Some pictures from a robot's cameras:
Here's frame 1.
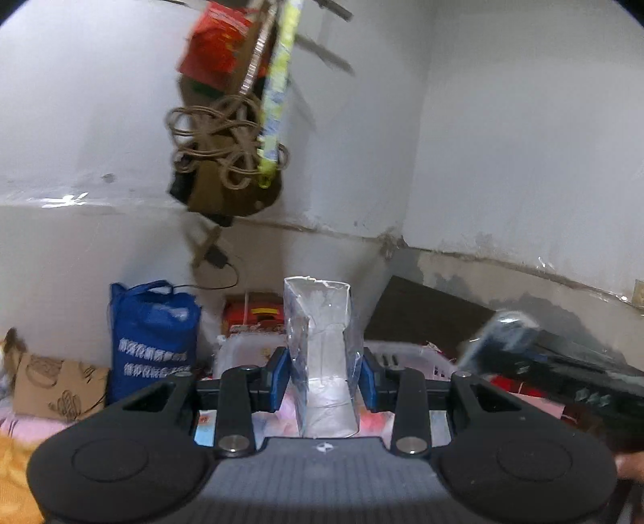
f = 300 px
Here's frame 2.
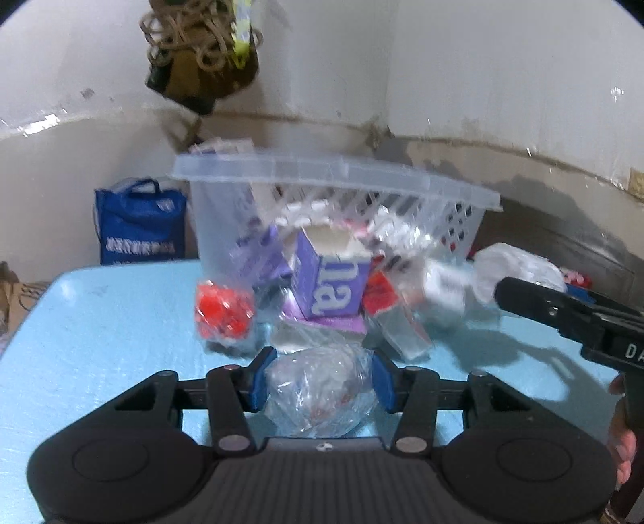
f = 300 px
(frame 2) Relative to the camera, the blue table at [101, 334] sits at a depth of 19 cm.
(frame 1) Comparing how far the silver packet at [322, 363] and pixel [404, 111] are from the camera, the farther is pixel [404, 111].
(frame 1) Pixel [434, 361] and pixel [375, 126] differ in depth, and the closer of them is pixel [434, 361].
